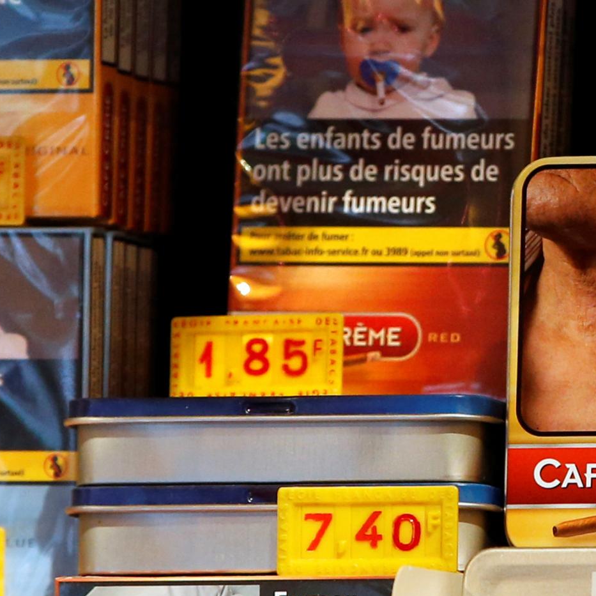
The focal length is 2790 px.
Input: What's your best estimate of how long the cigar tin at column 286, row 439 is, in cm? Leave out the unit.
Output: 9.7
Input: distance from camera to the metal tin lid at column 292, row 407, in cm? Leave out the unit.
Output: 65.3
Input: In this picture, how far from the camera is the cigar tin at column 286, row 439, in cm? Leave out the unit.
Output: 65.3
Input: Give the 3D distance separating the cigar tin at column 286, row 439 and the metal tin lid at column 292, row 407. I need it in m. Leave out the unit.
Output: 0.008
